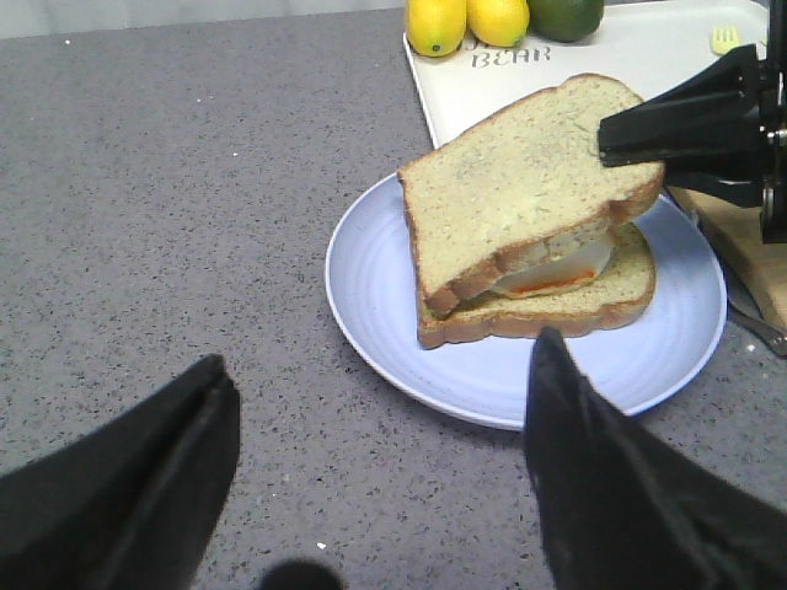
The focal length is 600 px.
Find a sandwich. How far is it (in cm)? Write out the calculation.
Location: (525, 245)
Endpoints: (409, 226), (656, 194)
Span in the image = √((656 - 409)² + (226 - 194)²) = 249 px
Real span ≈ 13.1 cm
Distance from the camera = focal length · real span / span in the image = 600 · 13.1 / 249 = 31.6 cm
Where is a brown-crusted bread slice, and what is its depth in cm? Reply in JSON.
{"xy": [514, 193], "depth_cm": 32.4}
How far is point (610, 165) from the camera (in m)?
0.306
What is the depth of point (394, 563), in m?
0.264
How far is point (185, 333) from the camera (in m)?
0.363
